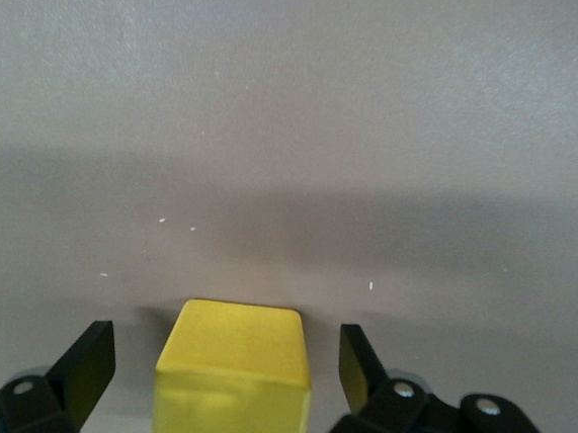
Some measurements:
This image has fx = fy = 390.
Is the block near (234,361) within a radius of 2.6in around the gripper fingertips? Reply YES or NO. YES.
